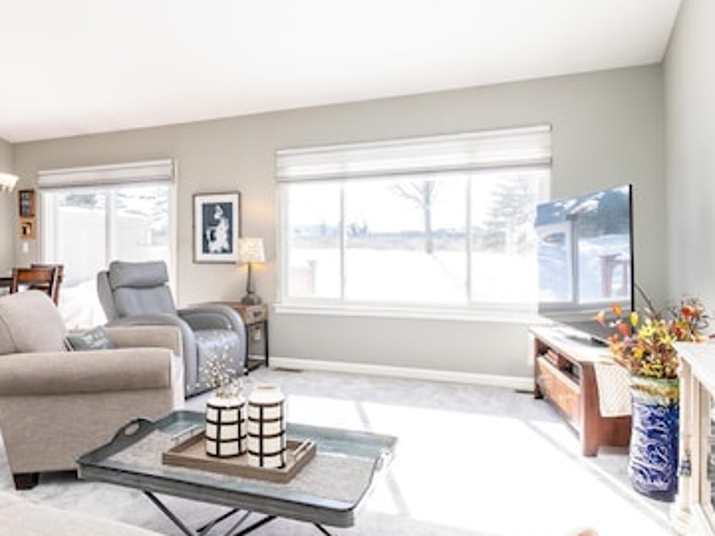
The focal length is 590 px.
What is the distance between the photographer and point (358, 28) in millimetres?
3769

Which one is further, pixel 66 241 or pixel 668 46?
pixel 66 241

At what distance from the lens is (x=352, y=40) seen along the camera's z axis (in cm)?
392

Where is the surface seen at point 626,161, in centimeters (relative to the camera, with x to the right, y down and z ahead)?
(181, -74, 430)

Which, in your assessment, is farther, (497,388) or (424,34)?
(497,388)

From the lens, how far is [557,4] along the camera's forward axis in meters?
3.51

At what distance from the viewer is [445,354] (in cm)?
474

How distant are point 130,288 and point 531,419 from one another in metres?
2.83

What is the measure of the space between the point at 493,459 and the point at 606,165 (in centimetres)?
231

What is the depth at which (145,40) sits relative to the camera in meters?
3.95

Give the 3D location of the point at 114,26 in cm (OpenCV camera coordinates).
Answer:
(-167, -165, 377)

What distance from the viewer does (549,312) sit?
13.0 feet

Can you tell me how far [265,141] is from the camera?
5171 mm

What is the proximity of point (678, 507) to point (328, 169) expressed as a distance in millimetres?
3363

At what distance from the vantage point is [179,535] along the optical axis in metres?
2.18

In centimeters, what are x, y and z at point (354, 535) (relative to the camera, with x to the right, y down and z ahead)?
(-3, 97, 228)

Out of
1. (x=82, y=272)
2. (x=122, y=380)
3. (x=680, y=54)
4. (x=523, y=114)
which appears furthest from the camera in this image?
(x=82, y=272)

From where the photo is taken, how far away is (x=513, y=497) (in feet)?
8.87

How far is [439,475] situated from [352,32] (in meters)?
2.69

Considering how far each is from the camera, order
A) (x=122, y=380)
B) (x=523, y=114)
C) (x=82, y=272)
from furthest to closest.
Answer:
(x=82, y=272) > (x=523, y=114) > (x=122, y=380)

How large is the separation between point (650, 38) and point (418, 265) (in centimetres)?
220

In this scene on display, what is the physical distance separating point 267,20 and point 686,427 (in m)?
3.08

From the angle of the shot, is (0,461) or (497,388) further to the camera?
(497,388)
